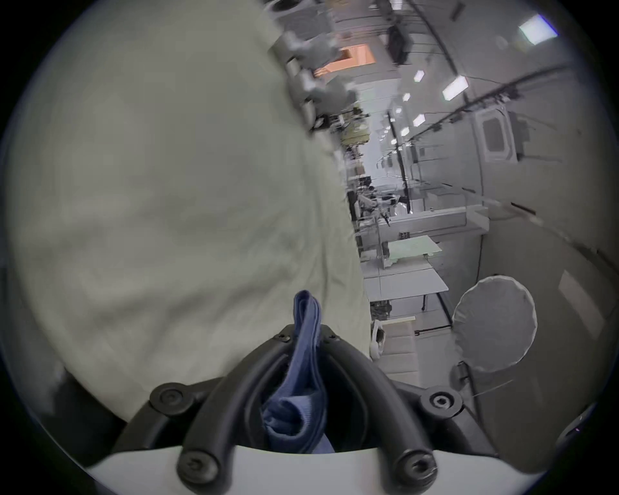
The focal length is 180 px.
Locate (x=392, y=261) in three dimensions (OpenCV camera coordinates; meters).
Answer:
(1.890, 0.296, 3.909)

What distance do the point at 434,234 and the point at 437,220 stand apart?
19.81 inches

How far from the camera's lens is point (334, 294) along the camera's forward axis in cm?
46.7

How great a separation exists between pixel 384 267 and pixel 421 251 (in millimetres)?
1019

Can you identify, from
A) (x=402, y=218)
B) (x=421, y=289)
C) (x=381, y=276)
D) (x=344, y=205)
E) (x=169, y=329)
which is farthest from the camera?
(x=402, y=218)

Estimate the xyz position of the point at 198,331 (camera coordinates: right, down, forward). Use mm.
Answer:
(-80, 60, 107)

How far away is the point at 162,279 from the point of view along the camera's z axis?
90mm

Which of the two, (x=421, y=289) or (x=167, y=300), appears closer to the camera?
(x=167, y=300)

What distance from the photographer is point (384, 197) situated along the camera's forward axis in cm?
396.9

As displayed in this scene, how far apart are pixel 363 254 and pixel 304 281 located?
5.15 metres

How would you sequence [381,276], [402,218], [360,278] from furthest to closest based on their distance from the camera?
[402,218] > [381,276] > [360,278]

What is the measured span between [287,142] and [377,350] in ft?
4.10

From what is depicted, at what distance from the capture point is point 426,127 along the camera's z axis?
204.43 inches

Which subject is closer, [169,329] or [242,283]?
[169,329]

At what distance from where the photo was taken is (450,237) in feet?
17.69

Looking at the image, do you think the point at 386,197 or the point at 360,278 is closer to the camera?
the point at 360,278

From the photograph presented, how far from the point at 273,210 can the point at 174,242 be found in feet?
0.49

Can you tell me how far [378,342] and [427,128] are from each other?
790.4cm

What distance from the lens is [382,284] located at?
11.314 ft

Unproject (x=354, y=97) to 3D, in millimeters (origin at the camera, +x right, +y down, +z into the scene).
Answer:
(123, -416, 382)

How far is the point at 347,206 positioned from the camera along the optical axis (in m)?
1.03

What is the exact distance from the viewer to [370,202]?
4.07 m

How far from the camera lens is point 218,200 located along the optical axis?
0.475ft
